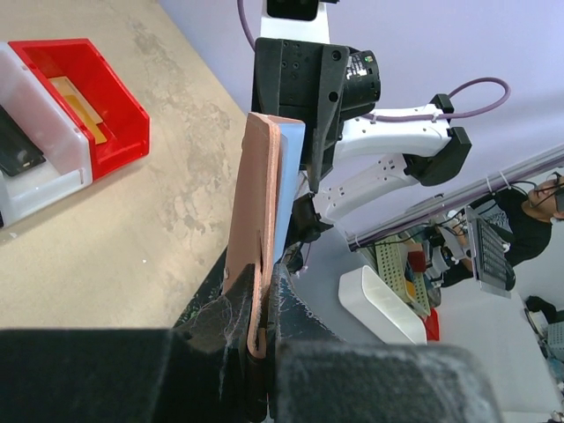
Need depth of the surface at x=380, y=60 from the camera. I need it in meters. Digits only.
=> 0.784
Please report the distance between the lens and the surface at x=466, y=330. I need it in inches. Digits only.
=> 120.7
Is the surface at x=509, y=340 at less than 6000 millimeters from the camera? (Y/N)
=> Y
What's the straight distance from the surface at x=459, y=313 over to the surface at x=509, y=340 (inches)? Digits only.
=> 20.7
